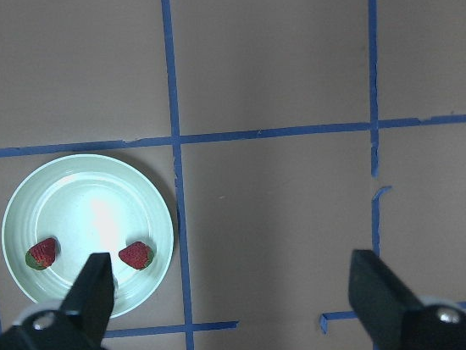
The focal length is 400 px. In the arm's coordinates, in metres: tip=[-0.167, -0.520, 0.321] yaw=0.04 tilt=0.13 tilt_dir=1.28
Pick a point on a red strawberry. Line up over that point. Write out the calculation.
Red strawberry: pixel (137, 254)
Going straight down, the gripper lands at: (206, 176)
Gap right in the image ~ -0.083 m
Gap up in the image ~ -0.087 m
Image right, in the arm's axes = (cos(yaw), sin(yaw)) = (cos(0.04), sin(0.04)) = (0.999, 0.040)
Image up, in the arm's axes = (-sin(yaw), cos(yaw)) = (-0.040, 0.999)
Move = gap right * image right + gap up * image up = -0.083 * (0.999, 0.040) + (-0.087) * (-0.040, 0.999) = (-0.079, -0.090) m
New position = tip + move = (-0.167, -0.520) + (-0.079, -0.090) = (-0.246, -0.610) m
Length of the move = sqrt((-0.079)**2 + (-0.090)**2) = 0.120 m
Lined up before moving (within 0.02 m)? 0.120 >= 0.02, so no
